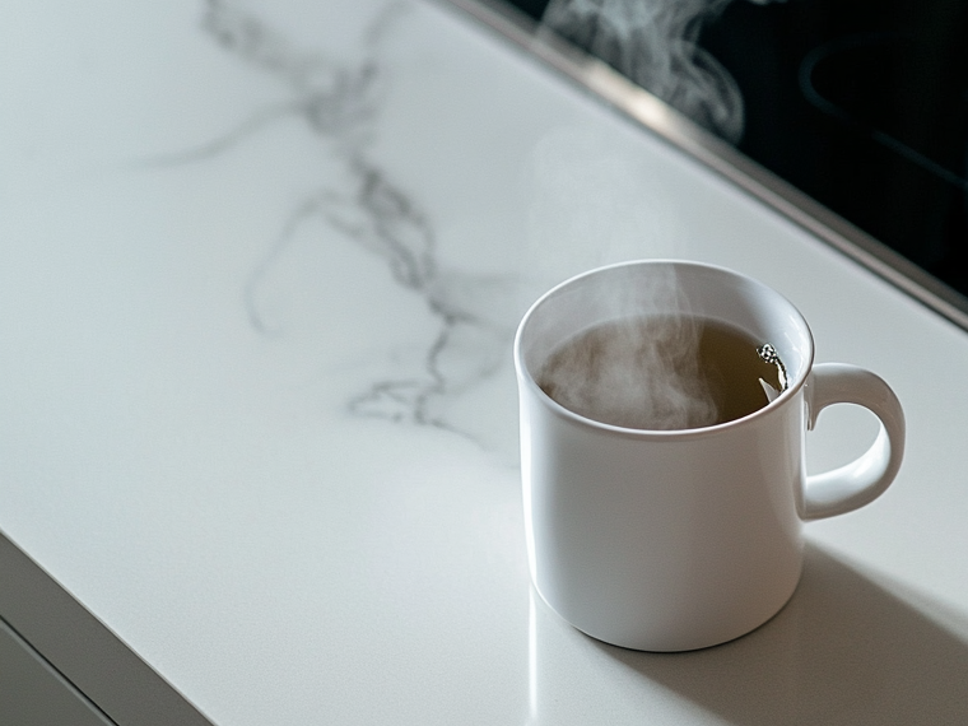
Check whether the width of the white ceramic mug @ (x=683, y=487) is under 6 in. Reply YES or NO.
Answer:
YES
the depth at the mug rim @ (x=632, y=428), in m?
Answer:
0.736 m
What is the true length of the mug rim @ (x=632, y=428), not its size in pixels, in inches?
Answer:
3.3 in
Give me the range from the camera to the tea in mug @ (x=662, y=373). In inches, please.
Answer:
30.1 in
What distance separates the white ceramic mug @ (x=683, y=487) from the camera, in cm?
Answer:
72.6 cm
